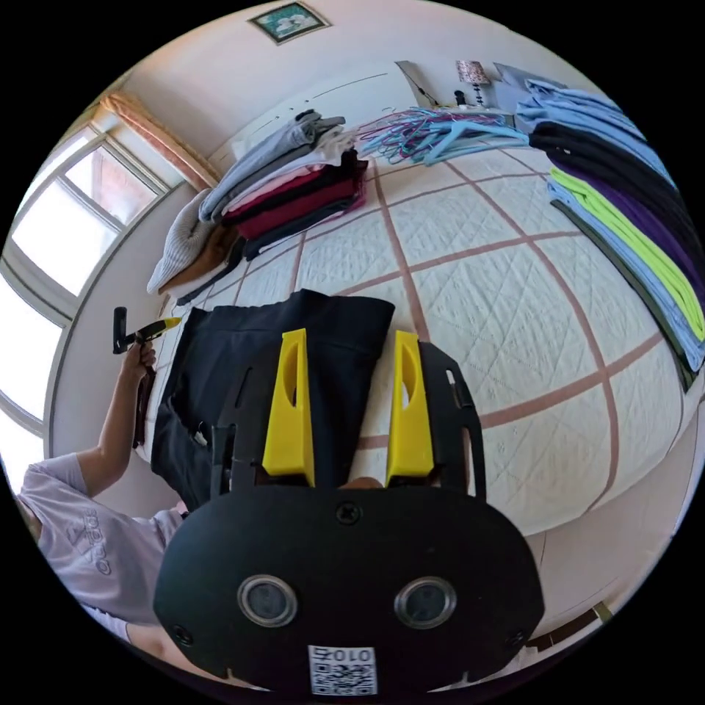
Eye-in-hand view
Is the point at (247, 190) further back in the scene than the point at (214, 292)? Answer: Nope.
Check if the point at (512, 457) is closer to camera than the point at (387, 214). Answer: Yep.
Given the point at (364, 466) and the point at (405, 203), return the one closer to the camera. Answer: The point at (364, 466).
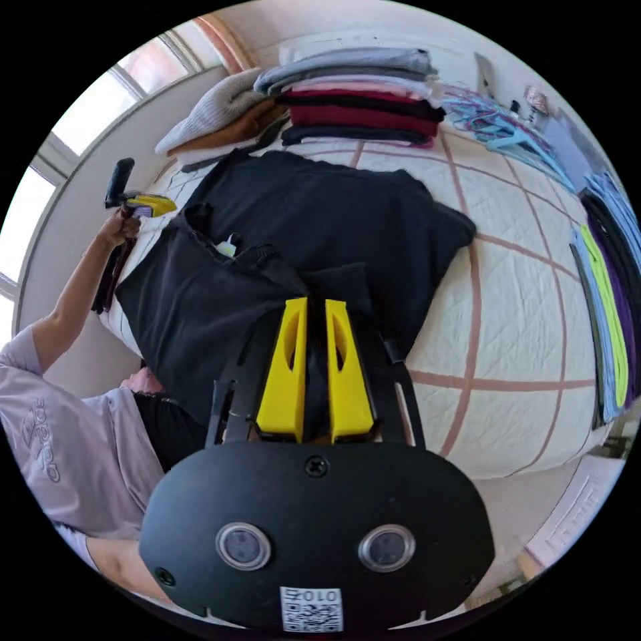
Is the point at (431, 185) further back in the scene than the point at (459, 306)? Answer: Yep.
